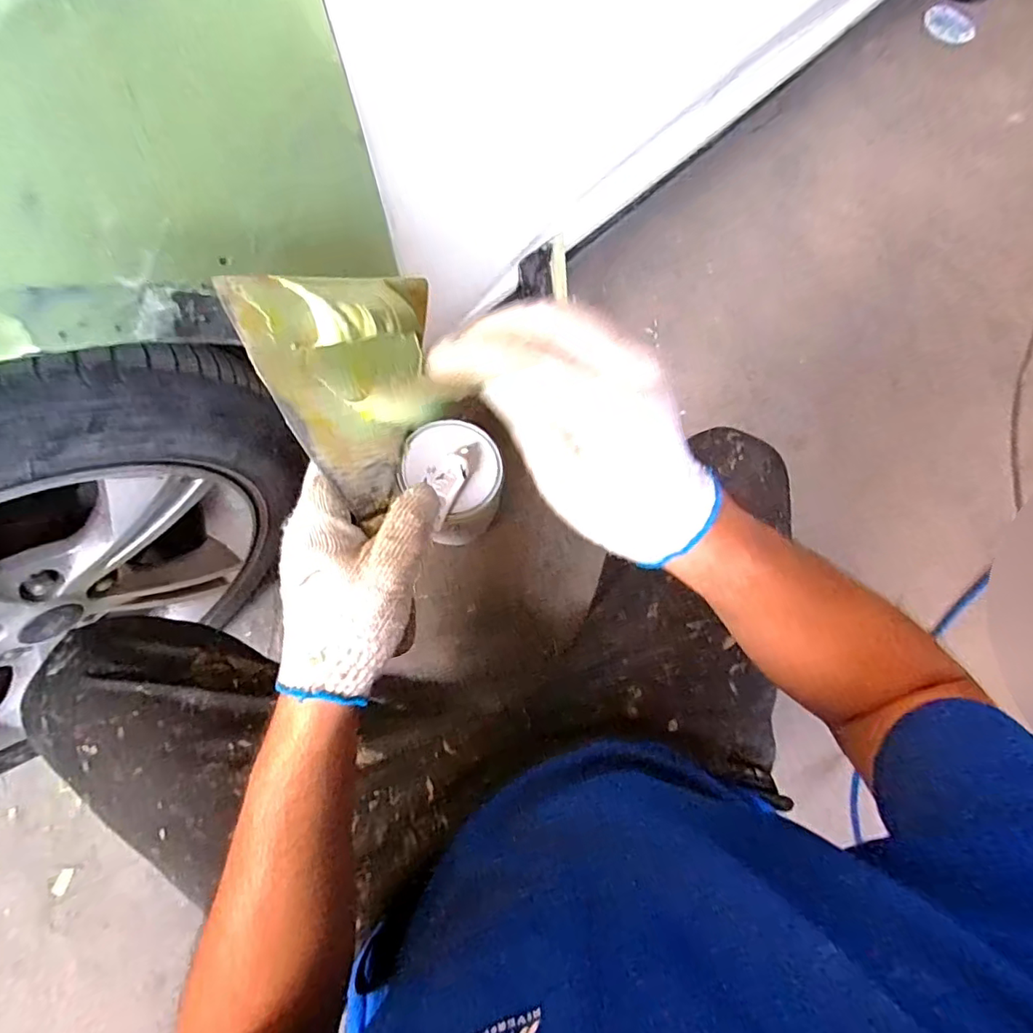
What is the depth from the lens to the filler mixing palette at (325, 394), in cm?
28.2
